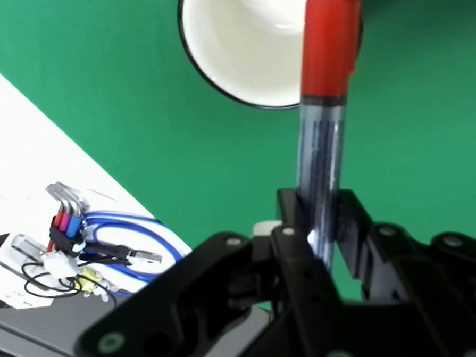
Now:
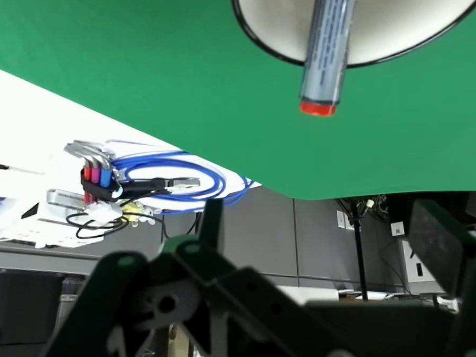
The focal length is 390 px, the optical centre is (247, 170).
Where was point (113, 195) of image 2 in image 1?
[74, 248]
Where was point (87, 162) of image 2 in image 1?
[61, 206]
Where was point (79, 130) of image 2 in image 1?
[65, 171]
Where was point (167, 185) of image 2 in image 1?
[129, 255]
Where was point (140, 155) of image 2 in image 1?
[112, 213]
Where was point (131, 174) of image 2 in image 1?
[98, 233]
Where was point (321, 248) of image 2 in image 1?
out of view
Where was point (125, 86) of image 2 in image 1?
[112, 128]
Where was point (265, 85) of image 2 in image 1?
[229, 156]
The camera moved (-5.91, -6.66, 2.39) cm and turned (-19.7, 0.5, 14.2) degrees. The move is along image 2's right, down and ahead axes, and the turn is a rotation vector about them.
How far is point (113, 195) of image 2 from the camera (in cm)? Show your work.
Same point in image 1: (74, 248)
Lens distortion: small
Without the rotation = (74, 248) rotated by (19.7, -0.5, -14.2) degrees = (82, 154)
Parallax in y = 154 − 195 = -41 px
Pixels from centre = 154 − 170 = -16 px
Depth = (focal length × move down − pixels from centre × move ahead) ÷ parallax = (390 × (-6.66) − (-16) × 2.39) ÷ (-41) = (-2597.4 − (-38.24)) ÷ (-41) = -2559.16 ÷ (-41) = 62.4 cm
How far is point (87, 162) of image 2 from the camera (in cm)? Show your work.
Same point in image 1: (61, 206)
Lens distortion: small
Without the rotation = (61, 206) rotated by (19.7, -0.5, -14.2) degrees = (53, 118)
Parallax in y = 118 − 162 = -44 px
Pixels from centre = 118 − 170 = -52 px
Depth = (focal length × move down − pixels from centre × move ahead) ÷ parallax = (390 × (-6.66) − (-52) × 2.39) ÷ (-44) = (-2597.4 − (-124.28)) ÷ (-44) = -2473.12 ÷ (-44) = 56.2 cm
